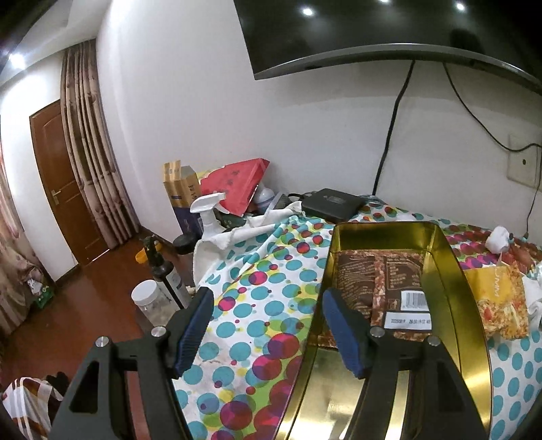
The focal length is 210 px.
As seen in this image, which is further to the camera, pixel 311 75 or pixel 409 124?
pixel 311 75

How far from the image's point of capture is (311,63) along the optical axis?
265 mm

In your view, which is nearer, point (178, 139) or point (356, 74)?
point (356, 74)

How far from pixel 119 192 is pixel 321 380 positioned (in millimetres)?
2625

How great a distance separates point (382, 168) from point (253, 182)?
31.0 centimetres

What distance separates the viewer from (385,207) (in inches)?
15.08

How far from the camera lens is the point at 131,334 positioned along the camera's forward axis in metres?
0.963

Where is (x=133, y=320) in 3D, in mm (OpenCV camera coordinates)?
(-873, 566, 1065)

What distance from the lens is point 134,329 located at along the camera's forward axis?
1001 mm

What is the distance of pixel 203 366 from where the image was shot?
0.611 ft

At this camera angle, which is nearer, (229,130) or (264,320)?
(264,320)

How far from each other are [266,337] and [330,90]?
45.9 cm

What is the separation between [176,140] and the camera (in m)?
0.804

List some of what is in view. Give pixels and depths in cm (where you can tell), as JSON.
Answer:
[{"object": "brown packet", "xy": [379, 284], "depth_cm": 17.4}, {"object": "tin", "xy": [471, 325]}]

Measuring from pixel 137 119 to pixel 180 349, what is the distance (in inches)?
56.61

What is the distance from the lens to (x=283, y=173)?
549mm

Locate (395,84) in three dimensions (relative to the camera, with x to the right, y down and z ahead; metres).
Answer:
(0.239, -0.280, 0.258)

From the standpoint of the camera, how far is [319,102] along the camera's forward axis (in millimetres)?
379
